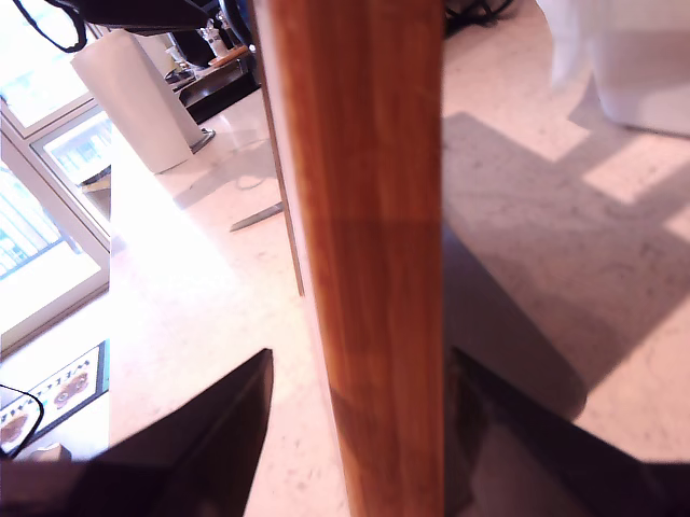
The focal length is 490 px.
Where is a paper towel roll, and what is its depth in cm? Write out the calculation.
Pixel: (113, 67)
Edge pixels: (112, 120), (165, 82)
Apparent size = √((165 − 112)² + (120 − 82)²) = 65 px
Real size ≈ 10.9 cm
Depth = focal length × real size / apparent size = 490 × 10.9 / 65 = 82.2 cm
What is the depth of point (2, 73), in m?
2.29
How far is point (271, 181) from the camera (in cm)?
60.4
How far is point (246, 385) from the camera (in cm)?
10.6
